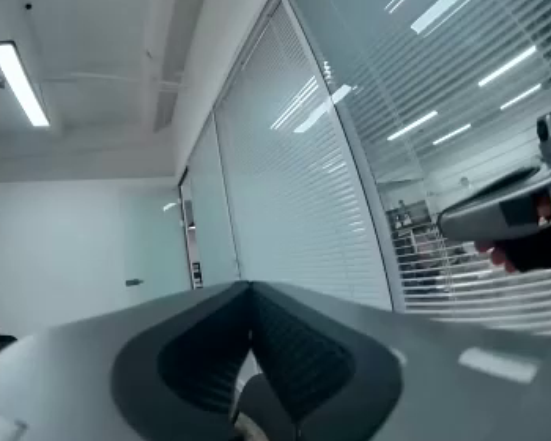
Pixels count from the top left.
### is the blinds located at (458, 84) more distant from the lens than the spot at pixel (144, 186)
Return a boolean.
False

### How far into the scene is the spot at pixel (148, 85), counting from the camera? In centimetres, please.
211.8 centimetres

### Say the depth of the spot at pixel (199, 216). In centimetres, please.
218.3 centimetres

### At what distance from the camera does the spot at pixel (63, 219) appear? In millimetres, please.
2269 millimetres

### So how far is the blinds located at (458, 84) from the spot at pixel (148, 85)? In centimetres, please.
277.4 centimetres

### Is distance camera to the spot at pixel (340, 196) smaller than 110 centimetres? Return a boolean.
True

